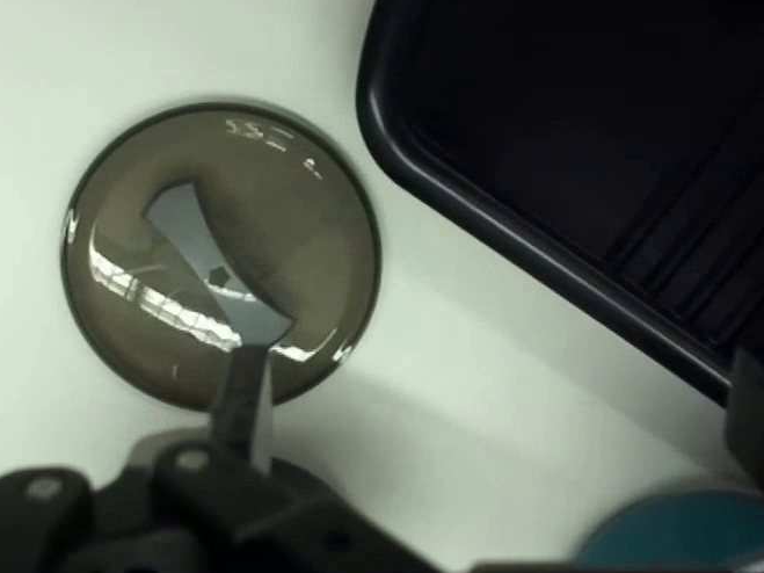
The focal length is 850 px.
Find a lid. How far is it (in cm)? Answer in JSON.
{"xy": [222, 239], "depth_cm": 29.5}
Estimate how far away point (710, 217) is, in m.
0.30
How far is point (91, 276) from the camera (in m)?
0.30
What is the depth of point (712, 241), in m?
0.31
